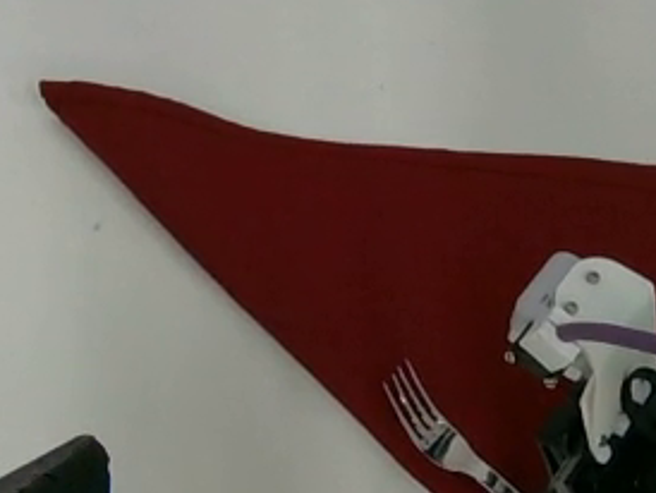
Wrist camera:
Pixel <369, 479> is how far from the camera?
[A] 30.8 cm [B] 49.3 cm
[B] 49.3 cm
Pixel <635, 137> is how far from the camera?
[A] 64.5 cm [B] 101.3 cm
[A] 64.5 cm
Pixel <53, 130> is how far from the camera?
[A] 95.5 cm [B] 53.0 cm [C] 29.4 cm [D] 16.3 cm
[B] 53.0 cm
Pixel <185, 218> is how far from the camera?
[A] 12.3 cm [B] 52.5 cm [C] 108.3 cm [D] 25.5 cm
[B] 52.5 cm
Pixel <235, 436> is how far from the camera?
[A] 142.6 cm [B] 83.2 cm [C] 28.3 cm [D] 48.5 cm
[D] 48.5 cm
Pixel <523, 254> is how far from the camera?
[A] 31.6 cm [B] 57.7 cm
[B] 57.7 cm
